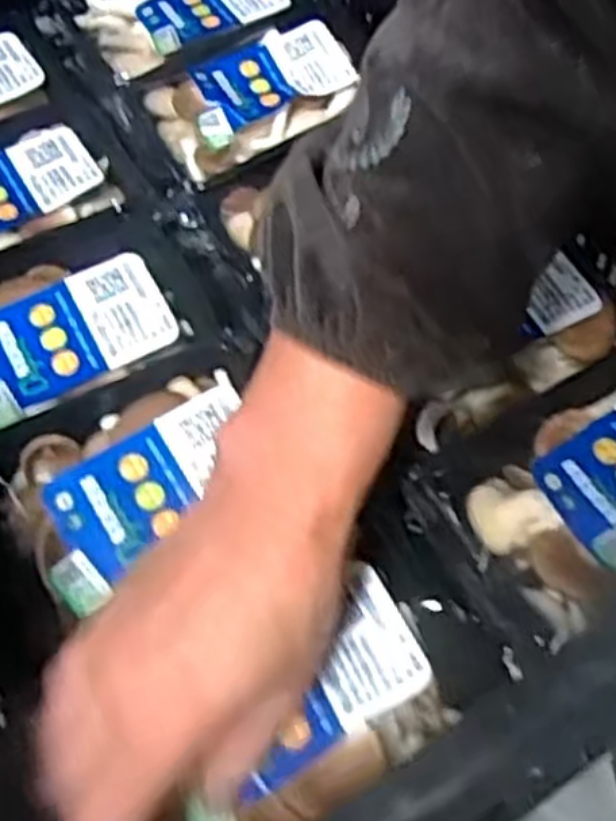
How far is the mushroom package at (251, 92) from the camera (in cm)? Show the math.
Edges: (164, 143), (346, 52)
Physical span ≈ 13.2 cm
Span in pixels = √((346 − 164)² + (143 − 52)²) = 203 px
Focal length ≈ 950 px
Depth = focal length × physical span / span in pixels = 950 × 13.2 / 203 = 61.8 cm
